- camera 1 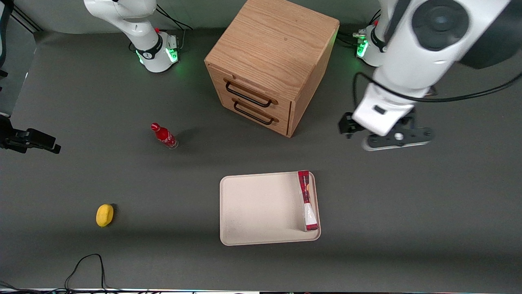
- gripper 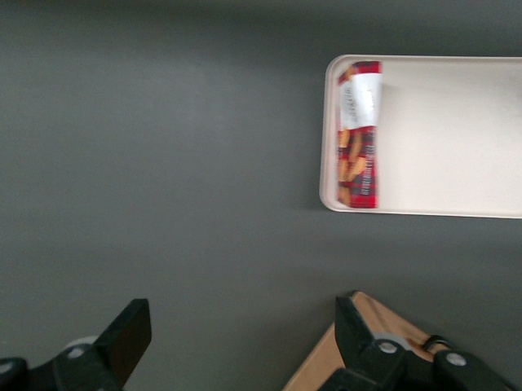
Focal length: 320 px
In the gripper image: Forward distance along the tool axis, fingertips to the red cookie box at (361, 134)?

Approximately 32.1 centimetres.

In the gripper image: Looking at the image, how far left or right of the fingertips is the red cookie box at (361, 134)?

Close to 15.9 centimetres right.

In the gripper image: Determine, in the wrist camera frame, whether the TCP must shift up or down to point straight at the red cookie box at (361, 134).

Shift up, then it points at the red cookie box at (361, 134).

